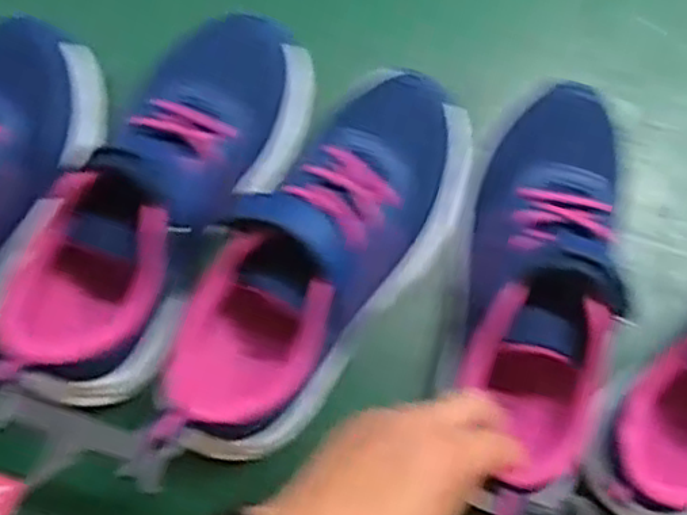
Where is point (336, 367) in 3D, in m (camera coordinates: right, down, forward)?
(-0.003, 0.063, 0.492)

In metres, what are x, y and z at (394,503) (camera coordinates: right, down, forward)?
(0.022, 0.103, 0.362)

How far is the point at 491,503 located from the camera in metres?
0.414

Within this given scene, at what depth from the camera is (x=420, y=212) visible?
496 mm

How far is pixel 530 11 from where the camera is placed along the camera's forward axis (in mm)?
730

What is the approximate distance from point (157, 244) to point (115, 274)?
0.043 metres

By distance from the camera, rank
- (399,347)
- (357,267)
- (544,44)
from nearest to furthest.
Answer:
1. (357,267)
2. (399,347)
3. (544,44)

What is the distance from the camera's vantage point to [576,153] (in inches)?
18.61

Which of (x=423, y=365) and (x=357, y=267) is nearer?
(x=357, y=267)

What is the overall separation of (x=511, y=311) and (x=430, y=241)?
90mm

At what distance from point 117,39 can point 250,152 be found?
387mm

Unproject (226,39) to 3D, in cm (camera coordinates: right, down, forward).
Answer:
(-6.7, -12.6, 50.0)

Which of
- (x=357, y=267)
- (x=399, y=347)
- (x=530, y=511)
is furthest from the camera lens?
(x=399, y=347)

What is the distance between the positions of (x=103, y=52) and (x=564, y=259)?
0.561 meters

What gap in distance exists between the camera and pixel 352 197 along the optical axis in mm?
460

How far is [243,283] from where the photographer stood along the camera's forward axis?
45.1 centimetres

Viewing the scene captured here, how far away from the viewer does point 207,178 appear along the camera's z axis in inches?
18.47

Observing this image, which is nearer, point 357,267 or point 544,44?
point 357,267

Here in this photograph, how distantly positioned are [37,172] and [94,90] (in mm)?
66

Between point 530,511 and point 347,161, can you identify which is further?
point 347,161

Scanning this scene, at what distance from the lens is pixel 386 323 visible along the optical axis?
1.647 feet

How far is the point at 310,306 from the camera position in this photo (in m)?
0.429

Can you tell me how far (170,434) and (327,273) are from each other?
0.106 m
